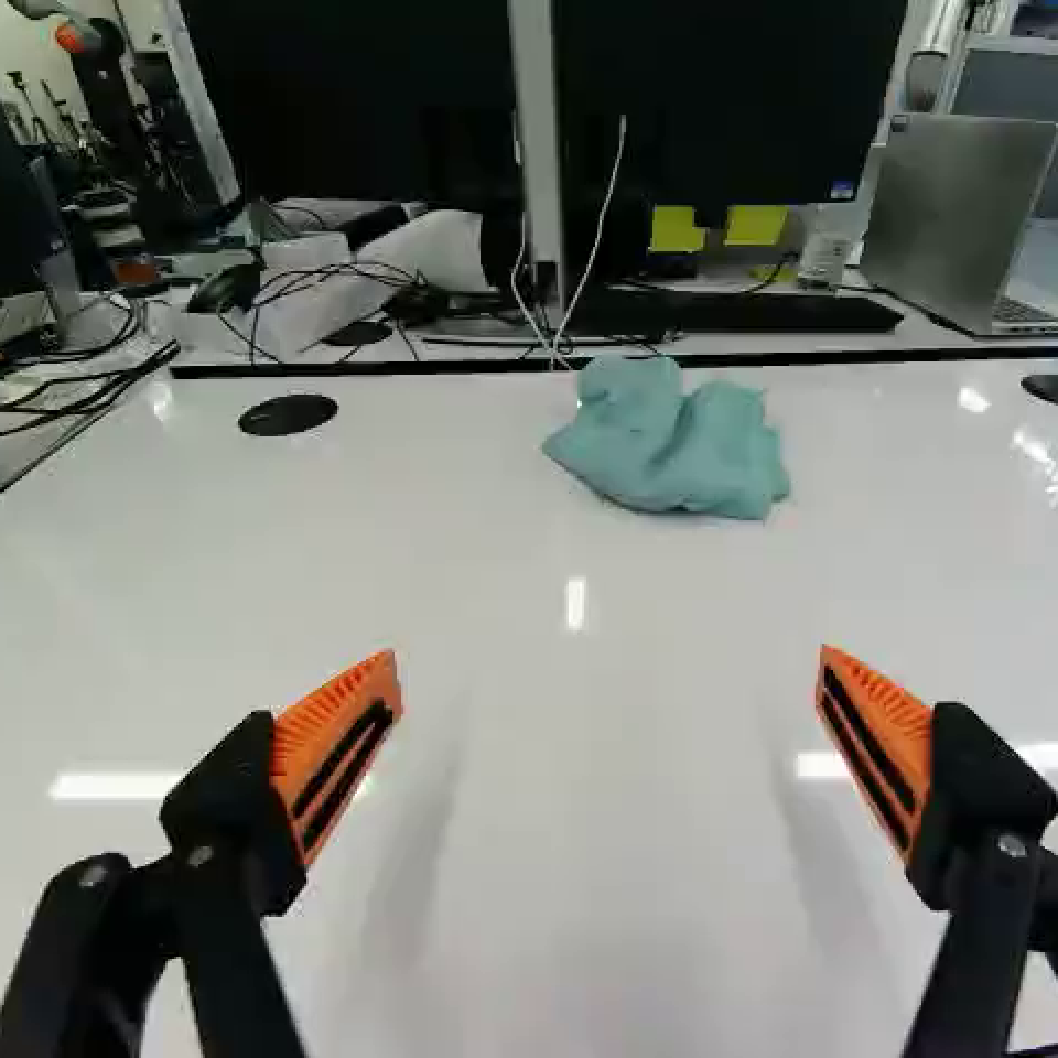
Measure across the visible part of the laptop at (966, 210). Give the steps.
Physical span ≈ 26.3 cm
Opposite edges: (966, 115), (966, 333)
Apparent span = 333 - 115 = 218 px
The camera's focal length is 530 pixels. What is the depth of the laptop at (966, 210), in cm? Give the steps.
Depth = focal length * physical span / apparent span = 530 * 26.3 / 218 = 63.9 cm
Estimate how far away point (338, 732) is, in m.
0.142
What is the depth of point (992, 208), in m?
0.624
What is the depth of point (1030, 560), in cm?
35.7
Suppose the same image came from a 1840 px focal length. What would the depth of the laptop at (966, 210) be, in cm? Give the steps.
Depth = focal length * physical span / apparent span = 1840 * 26.3 / 218 = 222.0 cm
